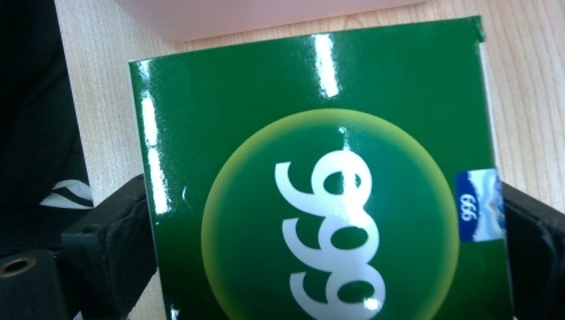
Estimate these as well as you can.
Input: Which is closest to the camera between the spot at pixel x=27, y=227 and the glossy green box @ x=313, y=100?
Output: The glossy green box @ x=313, y=100
Input: Please tell me whether the spot at pixel x=144, y=99 or the spot at pixel x=63, y=122 is farther from the camera.
Output: The spot at pixel x=63, y=122
Input: Need depth of the spot at pixel x=232, y=295 from the camera.
Output: About 60 mm
Input: Could you check if the spot at pixel x=473, y=143 is closer to the camera than 25 mm? Yes or no?
Output: No
Input: Any idea how far the glossy green box @ x=313, y=100 is from the spot at pixel x=373, y=288?
Output: About 43 mm
Input: Find the real distance, not the image one, between the spot at pixel x=473, y=143 and the spot at pixel x=27, y=227.
Output: About 344 mm
Input: How far back from the lens is the spot at pixel x=373, y=288?
Output: About 63 mm
